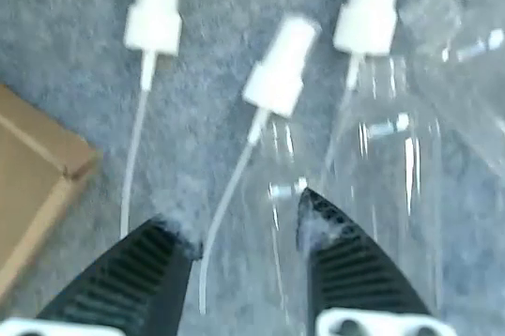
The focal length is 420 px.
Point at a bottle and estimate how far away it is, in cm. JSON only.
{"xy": [383, 179], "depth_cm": 20.0}
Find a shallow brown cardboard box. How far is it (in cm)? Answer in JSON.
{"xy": [0, 168], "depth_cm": 20.7}
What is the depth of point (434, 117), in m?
0.19
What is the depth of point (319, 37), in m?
0.19
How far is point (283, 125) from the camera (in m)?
0.20
